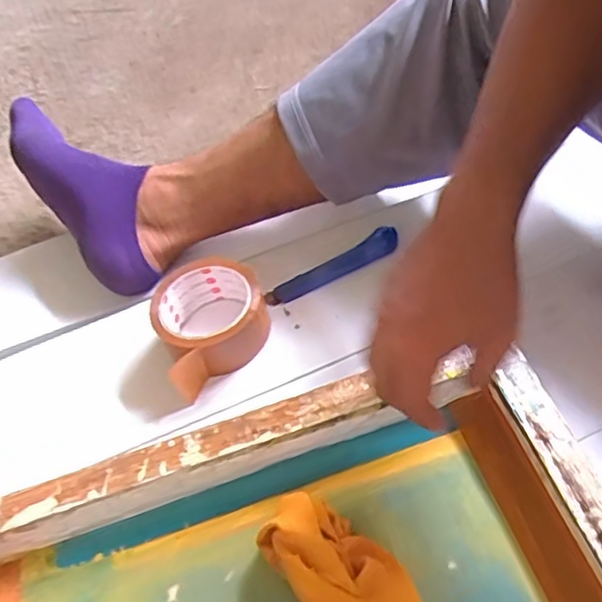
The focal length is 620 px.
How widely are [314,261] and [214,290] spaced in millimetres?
118

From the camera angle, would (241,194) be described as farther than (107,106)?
No

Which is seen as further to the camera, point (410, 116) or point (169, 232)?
point (169, 232)

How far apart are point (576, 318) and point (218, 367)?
0.319 metres

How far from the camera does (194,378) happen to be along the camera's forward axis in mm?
533

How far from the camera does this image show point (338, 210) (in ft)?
2.111

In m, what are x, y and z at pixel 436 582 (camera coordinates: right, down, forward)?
(0.095, 0.196, 0.425)

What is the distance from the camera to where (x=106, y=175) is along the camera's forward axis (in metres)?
0.624

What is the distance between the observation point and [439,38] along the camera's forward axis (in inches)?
20.30

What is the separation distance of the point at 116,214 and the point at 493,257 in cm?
37.9

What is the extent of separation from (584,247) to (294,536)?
14.80 inches

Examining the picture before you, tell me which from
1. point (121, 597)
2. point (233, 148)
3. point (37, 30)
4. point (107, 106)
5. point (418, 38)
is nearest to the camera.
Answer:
point (121, 597)

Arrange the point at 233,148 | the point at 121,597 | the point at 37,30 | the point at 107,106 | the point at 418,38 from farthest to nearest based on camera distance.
the point at 37,30, the point at 107,106, the point at 233,148, the point at 418,38, the point at 121,597

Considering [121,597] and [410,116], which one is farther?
[410,116]

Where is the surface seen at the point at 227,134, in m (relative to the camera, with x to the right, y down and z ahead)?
(-0.092, -0.212, 0.809)

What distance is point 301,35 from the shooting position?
899 millimetres

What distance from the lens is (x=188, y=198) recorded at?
606 millimetres

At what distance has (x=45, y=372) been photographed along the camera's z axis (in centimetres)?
60.9

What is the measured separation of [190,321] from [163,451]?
0.508 ft

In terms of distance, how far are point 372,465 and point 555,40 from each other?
1.072 feet

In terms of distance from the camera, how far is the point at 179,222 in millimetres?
611

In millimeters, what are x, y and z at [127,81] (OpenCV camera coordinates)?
(-238, -304, 896)

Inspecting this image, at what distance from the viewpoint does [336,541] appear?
0.431m
